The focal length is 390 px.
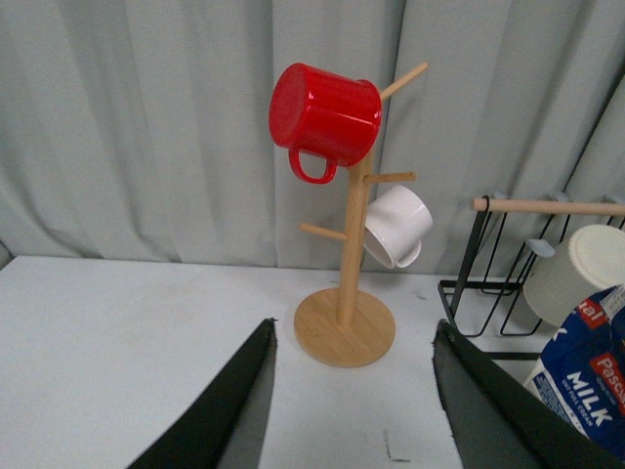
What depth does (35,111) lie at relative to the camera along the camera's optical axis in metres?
0.43

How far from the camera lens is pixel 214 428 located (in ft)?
0.21

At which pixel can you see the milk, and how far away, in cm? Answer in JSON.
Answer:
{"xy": [590, 367], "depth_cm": 28.5}

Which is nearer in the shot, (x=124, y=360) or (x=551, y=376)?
(x=551, y=376)

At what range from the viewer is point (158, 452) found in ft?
0.20

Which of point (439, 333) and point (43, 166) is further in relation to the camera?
point (43, 166)

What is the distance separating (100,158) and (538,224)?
54.0 centimetres

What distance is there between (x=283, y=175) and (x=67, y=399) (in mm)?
332

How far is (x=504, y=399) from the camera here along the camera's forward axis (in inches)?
2.80

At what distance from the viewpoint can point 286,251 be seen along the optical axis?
54.8cm

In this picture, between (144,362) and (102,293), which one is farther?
(102,293)

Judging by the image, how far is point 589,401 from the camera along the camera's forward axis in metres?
0.28

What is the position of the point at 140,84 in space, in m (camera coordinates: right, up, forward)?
(-0.177, 0.161, 0.398)

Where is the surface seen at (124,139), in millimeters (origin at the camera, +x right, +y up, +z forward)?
(-219, 118, 451)

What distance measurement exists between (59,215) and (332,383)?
43.0 cm

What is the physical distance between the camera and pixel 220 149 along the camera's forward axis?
17.62 inches

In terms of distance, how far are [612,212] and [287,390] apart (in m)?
0.40

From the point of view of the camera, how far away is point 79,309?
50.8 cm
